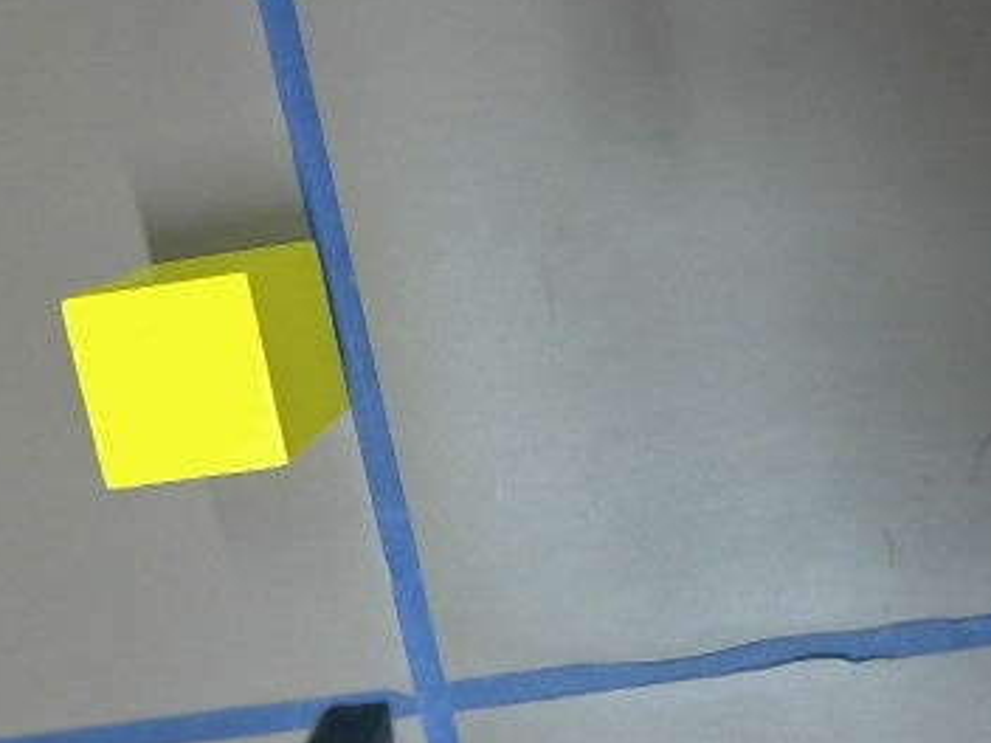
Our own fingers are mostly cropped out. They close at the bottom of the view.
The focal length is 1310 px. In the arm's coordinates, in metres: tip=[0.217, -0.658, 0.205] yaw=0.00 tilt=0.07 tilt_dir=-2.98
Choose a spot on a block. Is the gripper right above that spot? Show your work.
Block: at (209, 372)
Spot straight below the gripper: (780, 369)
Gap right in the image ≈ -0.144 m
Gap up in the image ≈ 0.010 m
Image right, in the arm's axes = (cos(yaw), sin(yaw)) = (cos(0.00), sin(0.00)) = (1.000, 0.000)
Image up, in the arm's axes = (-sin(yaw), cos(yaw)) = (0.000, 1.000)
Move = gap right × image right + gap up × image up = -0.144 × (1.000, 0.000) + 0.010 × (0.000, 1.000) = (-0.144, 0.010) m
New position = tip + move = (0.217, -0.658) + (-0.144, 0.010) = (0.073, -0.648) m
Distance to move = √((-0.144)² + 0.010²) = 0.144 m
Lined up (within 0.02 m)? 0.144 ≥ 0.02, so no
